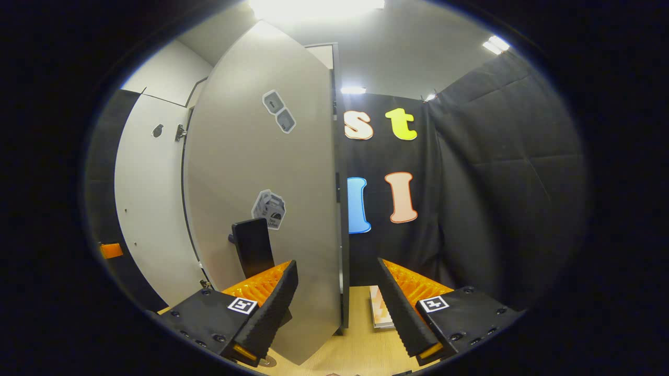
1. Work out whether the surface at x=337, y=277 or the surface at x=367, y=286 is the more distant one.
The surface at x=367, y=286.
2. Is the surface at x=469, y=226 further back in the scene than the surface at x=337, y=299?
Yep.
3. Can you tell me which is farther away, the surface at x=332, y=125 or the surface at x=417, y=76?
The surface at x=417, y=76.
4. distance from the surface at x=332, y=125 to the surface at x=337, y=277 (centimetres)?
Approx. 35.0 cm.
